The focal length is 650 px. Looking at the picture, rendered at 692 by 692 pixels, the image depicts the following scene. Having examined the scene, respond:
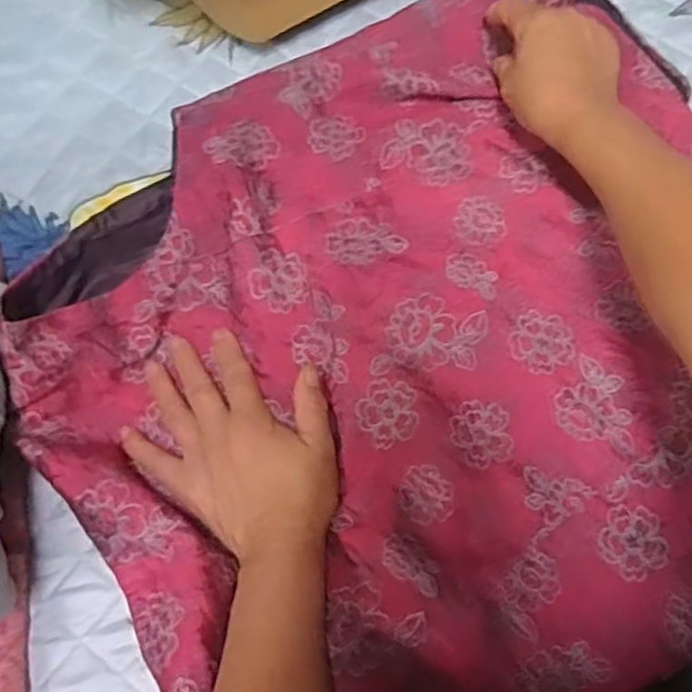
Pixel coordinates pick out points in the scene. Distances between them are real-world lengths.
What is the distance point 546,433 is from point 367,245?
0.191 meters

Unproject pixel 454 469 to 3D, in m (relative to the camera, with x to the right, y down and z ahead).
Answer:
(0.076, 0.084, 0.431)

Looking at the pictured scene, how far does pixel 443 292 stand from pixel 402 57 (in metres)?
0.216

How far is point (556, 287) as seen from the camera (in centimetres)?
46.1

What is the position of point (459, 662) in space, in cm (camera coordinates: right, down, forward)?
(7.3, 20.0, 39.6)

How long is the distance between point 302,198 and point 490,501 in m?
0.268

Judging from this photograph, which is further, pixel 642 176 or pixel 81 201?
pixel 81 201

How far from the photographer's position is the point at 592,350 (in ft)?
1.447

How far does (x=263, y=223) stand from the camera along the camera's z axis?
0.502 meters

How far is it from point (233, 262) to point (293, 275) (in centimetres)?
4.5

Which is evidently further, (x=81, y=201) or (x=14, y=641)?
(x=81, y=201)

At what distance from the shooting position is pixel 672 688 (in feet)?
2.259

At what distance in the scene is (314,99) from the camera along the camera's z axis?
1.773 feet

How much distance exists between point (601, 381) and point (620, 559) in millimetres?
120

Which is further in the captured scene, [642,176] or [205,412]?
[205,412]

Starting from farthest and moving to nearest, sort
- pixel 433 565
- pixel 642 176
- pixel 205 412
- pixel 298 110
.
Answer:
1. pixel 298 110
2. pixel 205 412
3. pixel 433 565
4. pixel 642 176

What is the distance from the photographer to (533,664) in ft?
1.299

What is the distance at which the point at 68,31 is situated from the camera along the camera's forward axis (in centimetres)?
62.0

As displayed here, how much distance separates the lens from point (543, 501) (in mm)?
414

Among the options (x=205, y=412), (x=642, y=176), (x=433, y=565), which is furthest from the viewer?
(x=205, y=412)

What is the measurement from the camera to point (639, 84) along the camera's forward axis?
1.619 feet

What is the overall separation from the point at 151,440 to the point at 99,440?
3.7 centimetres

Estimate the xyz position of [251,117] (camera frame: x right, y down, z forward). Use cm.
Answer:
(-7.0, -18.1, 53.5)
